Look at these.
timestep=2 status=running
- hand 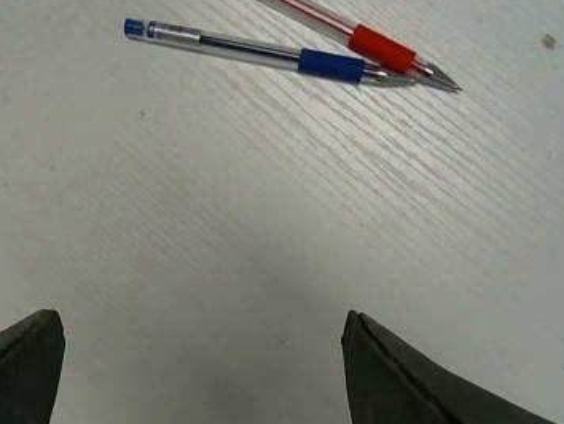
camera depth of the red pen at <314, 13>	11.4 inches
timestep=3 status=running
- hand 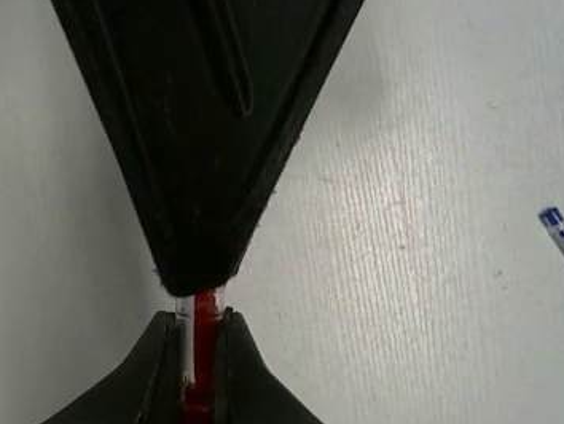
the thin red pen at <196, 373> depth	5.0 inches
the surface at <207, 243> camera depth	4.2 inches
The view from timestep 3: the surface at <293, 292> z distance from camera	13.3 inches
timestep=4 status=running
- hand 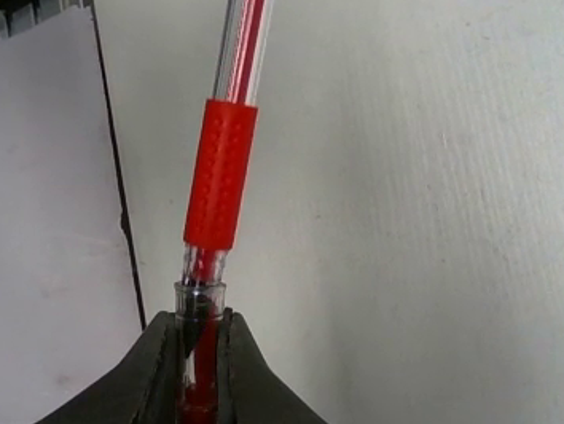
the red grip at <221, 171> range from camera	4.8 inches
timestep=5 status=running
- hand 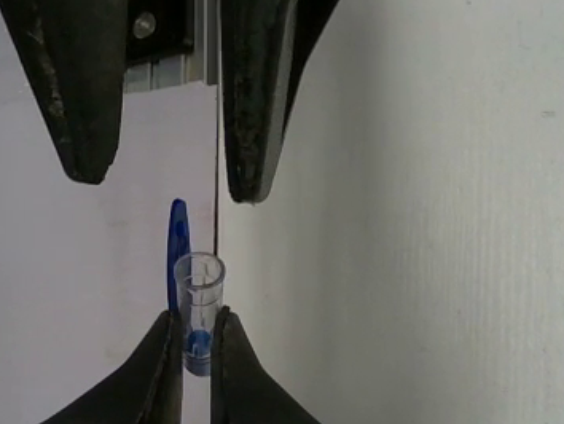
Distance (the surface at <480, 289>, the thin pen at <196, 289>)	9.8 inches
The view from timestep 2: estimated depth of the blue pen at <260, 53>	11.6 inches
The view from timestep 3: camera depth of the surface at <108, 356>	13.1 inches
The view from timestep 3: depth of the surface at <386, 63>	13.7 inches
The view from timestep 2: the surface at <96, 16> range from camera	11.9 inches
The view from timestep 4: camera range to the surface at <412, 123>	13.1 inches
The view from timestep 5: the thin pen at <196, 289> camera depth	5.3 inches
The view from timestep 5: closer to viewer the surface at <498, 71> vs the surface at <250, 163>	the surface at <250, 163>
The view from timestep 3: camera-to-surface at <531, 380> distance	13.4 inches
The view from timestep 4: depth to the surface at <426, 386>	12.8 inches
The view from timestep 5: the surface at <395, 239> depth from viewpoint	14.7 inches
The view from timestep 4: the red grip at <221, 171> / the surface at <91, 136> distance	13.1 inches
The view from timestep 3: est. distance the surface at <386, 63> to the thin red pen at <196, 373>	10.2 inches
